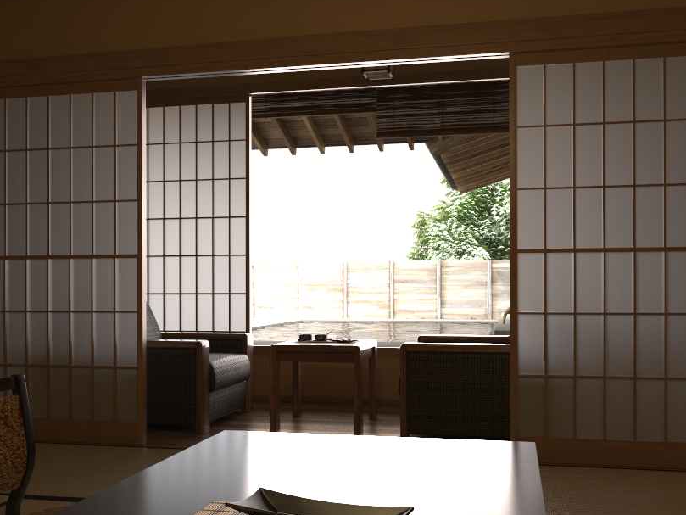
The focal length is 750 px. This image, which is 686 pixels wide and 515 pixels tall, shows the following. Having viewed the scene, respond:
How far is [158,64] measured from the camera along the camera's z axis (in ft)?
13.0

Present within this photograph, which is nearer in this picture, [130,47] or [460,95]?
[130,47]

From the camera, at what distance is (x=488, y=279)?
11.2 meters

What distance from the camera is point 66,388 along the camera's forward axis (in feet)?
23.1

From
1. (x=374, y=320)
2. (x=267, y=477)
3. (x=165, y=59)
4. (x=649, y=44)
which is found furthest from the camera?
(x=374, y=320)

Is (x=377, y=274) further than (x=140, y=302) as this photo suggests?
Yes

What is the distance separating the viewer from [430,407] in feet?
12.9

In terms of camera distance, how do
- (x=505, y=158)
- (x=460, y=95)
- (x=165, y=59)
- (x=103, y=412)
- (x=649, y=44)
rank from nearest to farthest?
1. (x=649, y=44)
2. (x=165, y=59)
3. (x=460, y=95)
4. (x=103, y=412)
5. (x=505, y=158)

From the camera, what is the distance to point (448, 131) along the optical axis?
17.7ft

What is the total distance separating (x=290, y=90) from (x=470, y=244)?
1038 cm

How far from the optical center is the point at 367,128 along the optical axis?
6.99 meters

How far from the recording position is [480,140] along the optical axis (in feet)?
24.5

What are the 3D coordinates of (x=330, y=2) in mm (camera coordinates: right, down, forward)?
(-62, -1262, 3793)

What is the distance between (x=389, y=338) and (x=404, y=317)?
167 inches

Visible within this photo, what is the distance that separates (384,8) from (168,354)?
2207mm

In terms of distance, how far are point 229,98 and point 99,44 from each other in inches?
66.8

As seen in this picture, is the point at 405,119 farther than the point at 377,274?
No

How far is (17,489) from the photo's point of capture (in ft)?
7.89

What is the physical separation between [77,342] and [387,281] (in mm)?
5642

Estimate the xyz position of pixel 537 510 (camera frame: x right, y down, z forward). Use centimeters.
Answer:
(40, 53, 154)

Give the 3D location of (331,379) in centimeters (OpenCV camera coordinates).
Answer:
(-9, 89, 543)

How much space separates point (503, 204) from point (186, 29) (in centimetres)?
1197

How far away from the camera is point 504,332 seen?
6.14m
